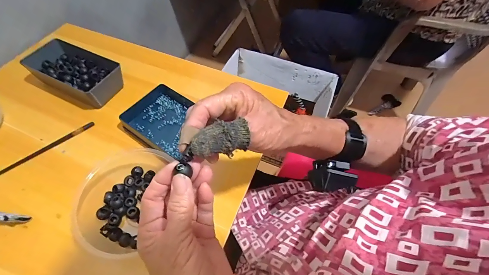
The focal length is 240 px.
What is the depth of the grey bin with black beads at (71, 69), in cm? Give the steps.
Endpoints: (33, 51), (118, 92)
True span: about 19.0 cm
Span in pixels = sqrt((118 - 33)^2 + (92 - 51)^2) = 94 px
Distance = focal length * true span / span in pixels = 240 * 19.0 / 94 = 48.5 cm
